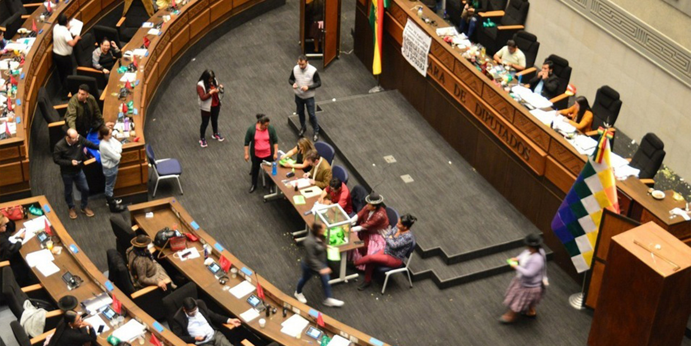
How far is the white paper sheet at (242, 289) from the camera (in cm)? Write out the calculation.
Edge pixels: (232, 295), (252, 284)
True span ≈ 24.2 cm
Apparent span = √((252 − 232)² + (295 − 284)²) = 23 px
Focal length ≈ 990 px
Depth = focal length × true span / apparent span = 990 × 24.2 / 23 = 1041.7 cm
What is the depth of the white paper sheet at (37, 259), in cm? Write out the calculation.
Edge pixels: (25, 261), (52, 253)
True span ≈ 30.3 cm
Apparent span = √((52 − 25)² + (261 − 253)²) = 28 px
Depth = focal length × true span / apparent span = 990 × 30.3 / 28 = 1071.3 cm
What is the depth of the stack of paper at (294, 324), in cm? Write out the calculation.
Edge pixels: (299, 314), (286, 335)
True span ≈ 24.2 cm
Apparent span = √((299 − 286)² + (335 − 314)²) = 25 px
Depth = focal length × true span / apparent span = 990 × 24.2 / 25 = 958.3 cm
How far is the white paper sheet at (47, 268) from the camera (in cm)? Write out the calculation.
Edge pixels: (35, 266), (60, 269)
True span ≈ 27.0 cm
Apparent span = √((60 − 35)² + (269 − 266)²) = 25 px
Depth = focal length × true span / apparent span = 990 × 27.0 / 25 = 1069.2 cm
